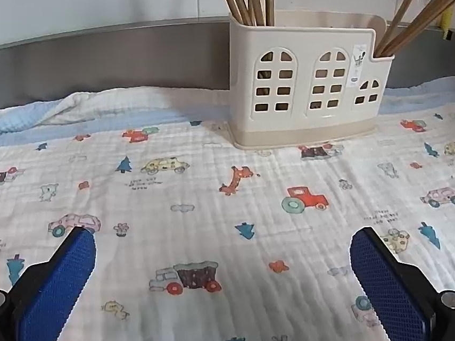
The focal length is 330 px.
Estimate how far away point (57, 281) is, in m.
0.080
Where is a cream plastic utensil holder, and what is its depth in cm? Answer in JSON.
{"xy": [308, 81], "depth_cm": 33.1}
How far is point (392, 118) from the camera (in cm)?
43.0
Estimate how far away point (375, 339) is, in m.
0.183
